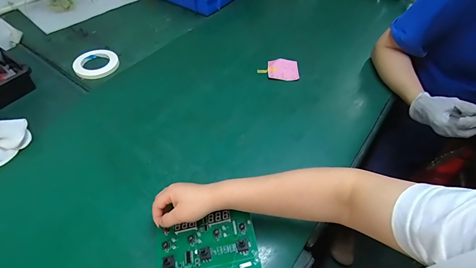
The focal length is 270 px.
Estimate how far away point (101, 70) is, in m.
0.757
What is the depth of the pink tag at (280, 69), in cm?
75.7
